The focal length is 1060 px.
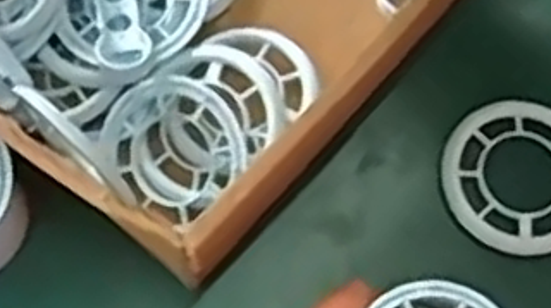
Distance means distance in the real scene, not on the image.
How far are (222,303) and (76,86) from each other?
95 mm

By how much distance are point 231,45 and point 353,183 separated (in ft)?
0.223

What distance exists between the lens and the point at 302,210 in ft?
1.282

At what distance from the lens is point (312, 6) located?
0.415m

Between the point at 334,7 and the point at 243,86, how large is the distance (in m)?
0.061

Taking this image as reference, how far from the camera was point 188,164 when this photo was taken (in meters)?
0.378

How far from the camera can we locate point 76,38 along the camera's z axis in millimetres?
377

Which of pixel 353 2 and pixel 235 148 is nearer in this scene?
pixel 235 148

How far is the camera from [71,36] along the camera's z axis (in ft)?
1.242

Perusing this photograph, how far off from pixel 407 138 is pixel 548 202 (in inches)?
2.23

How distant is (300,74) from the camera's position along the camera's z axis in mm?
386

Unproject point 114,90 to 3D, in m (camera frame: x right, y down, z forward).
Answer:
(-0.057, -0.023, 0.376)

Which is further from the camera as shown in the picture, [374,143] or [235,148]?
[374,143]

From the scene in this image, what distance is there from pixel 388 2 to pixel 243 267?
117mm

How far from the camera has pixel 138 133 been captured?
14.97 inches

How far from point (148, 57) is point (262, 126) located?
0.047 m

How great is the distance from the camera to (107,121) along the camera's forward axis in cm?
38.0

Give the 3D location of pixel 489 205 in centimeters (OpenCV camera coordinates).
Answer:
(7.8, 1.9, 38.9)

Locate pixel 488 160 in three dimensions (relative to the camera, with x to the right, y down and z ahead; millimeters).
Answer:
(78, 2, 395)

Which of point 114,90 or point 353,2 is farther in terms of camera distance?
point 353,2

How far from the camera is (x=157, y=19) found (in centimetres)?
39.0
